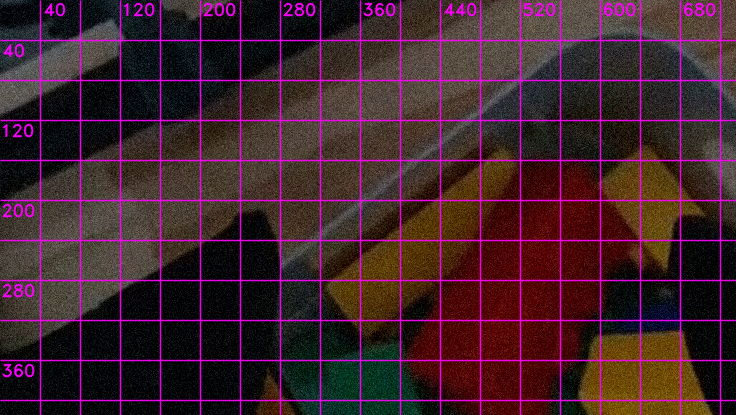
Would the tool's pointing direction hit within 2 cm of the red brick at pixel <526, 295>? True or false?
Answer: False.
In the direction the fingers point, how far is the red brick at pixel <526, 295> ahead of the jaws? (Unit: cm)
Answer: 5 cm or so.
